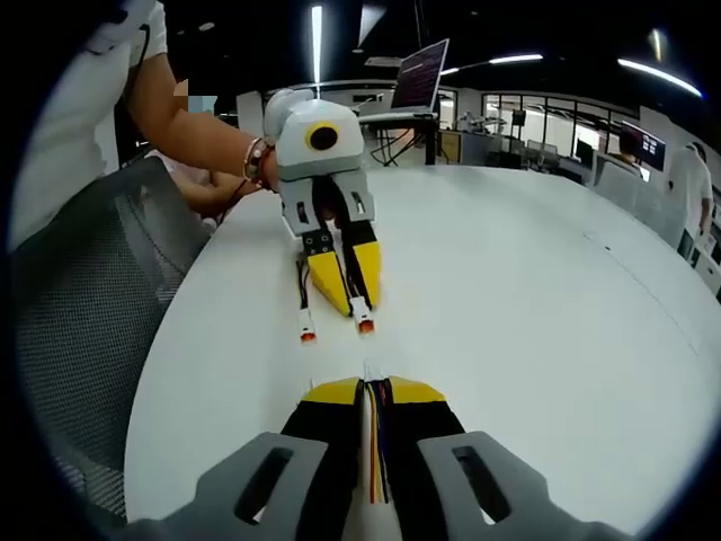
Find the distance between the spot at (286, 398) and the spot at (509, 184). Measure in inches.
24.4 inches.
depth of the spot at (272, 272)
Measure in inches.
8.7 inches.
Report the point-to-point distance between the spot at (559, 379) and the spot at (272, 272). Measure in inches.
10.1 inches.
Kindly provide the distance between the spot at (241, 283) and the spot at (250, 188). Measure in inches.
15.0 inches.
